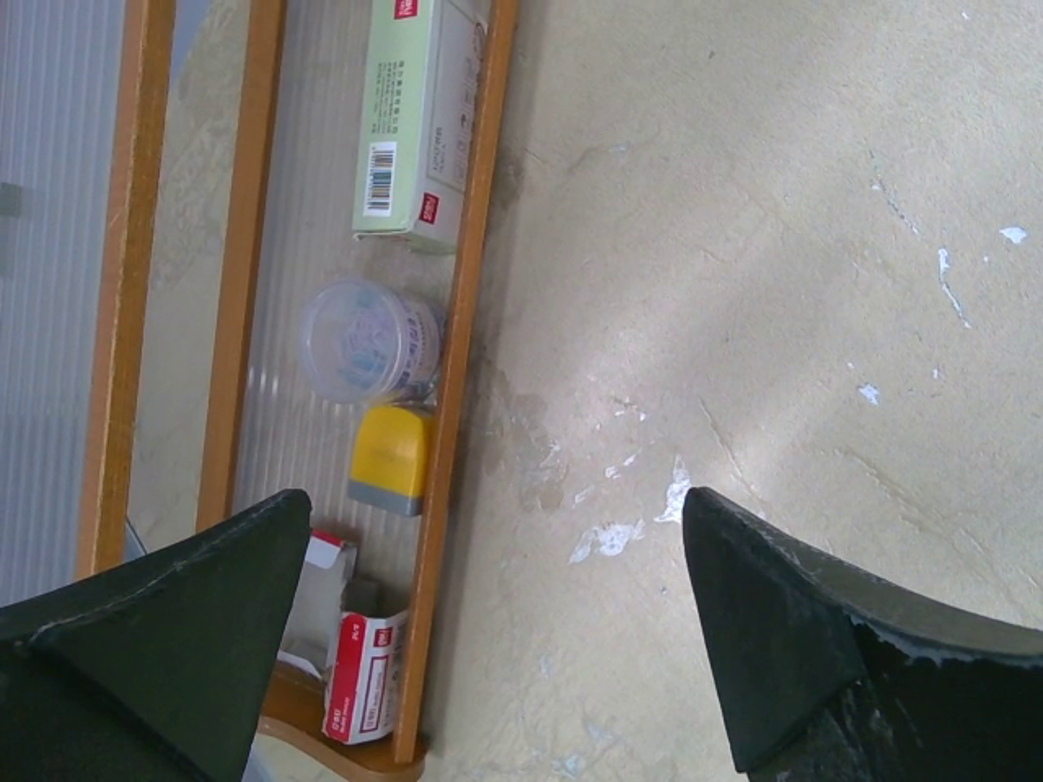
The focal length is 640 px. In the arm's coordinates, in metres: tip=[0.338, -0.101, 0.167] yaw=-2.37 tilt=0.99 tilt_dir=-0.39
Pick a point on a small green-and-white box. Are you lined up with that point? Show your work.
Small green-and-white box: at (426, 41)
Where the gripper would land if lowered straight down: (683, 466)
Offset right in the image ≈ -0.089 m
Offset up in the image ≈ 0.182 m
Image right, in the arm's axes = (cos(yaw), sin(yaw)) = (cos(-2.37), sin(-2.37)) = (-0.717, -0.697)
Image up, in the arm's axes = (-sin(yaw), cos(yaw)) = (0.697, -0.717)
Move = offset right * image right + offset up * image up = -0.089 * (-0.717, -0.697) + 0.182 * (0.697, -0.717) = (0.191, -0.068) m
Target = tip + move = (0.338, -0.101) + (0.191, -0.068) = (0.529, -0.169) m
Distance to move = sqrt(0.191^2 + (-0.068)^2) = 0.203 m
Lined up (within 0.02 m)? 0.203 >= 0.02, so no
